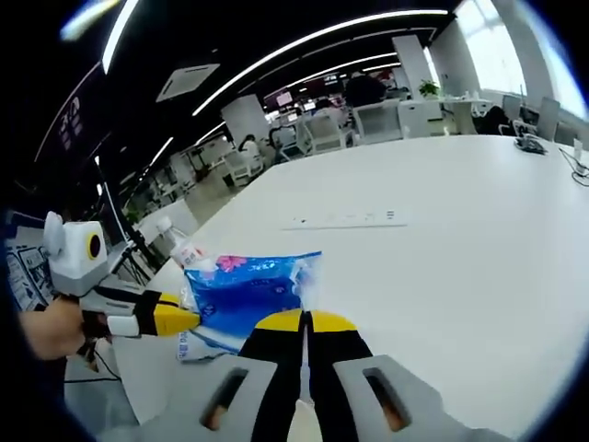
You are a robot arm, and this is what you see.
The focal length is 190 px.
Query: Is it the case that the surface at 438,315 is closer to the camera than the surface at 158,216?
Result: yes
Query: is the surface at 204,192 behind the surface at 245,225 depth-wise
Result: yes
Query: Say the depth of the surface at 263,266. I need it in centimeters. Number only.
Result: 16.4
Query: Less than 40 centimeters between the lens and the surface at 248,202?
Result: no
